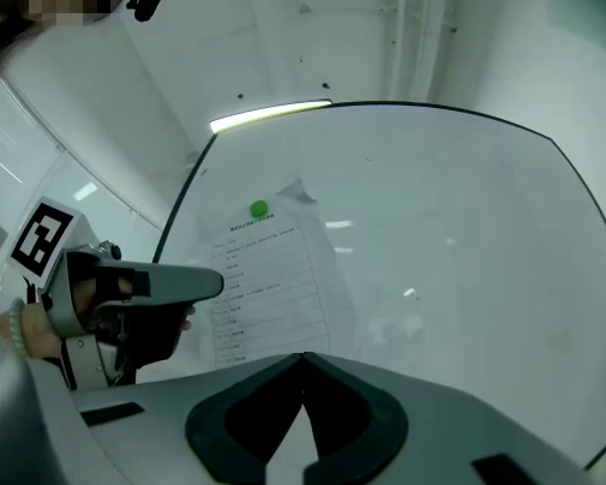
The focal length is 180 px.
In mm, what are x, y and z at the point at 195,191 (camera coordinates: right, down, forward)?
(-250, -124, 385)

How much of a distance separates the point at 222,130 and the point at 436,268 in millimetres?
672

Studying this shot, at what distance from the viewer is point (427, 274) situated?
19.4 cm

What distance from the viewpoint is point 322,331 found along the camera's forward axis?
189 millimetres

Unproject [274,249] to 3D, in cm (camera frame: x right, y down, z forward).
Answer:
(-4.1, 0.9, 25.7)

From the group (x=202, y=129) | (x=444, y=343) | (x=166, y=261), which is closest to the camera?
(x=444, y=343)

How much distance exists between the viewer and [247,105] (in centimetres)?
207.4

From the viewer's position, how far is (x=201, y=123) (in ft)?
7.390

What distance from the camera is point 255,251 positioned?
0.861 feet

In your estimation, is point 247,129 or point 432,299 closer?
point 432,299

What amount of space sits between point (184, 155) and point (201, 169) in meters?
2.830

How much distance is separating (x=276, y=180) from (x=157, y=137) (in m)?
2.909

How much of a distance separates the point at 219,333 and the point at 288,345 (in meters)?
0.100

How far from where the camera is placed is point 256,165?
372 mm

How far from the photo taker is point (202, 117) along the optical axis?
7.149ft

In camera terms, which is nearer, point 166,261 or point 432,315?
point 432,315

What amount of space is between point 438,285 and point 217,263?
310 millimetres

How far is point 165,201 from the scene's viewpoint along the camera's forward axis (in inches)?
90.75

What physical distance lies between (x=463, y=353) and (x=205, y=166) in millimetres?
612

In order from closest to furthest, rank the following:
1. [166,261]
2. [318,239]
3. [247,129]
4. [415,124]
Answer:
1. [318,239]
2. [166,261]
3. [415,124]
4. [247,129]

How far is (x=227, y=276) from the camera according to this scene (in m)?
0.252

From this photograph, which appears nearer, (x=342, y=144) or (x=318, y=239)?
(x=318, y=239)

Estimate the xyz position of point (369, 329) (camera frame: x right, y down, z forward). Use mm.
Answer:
(74, 95, 179)
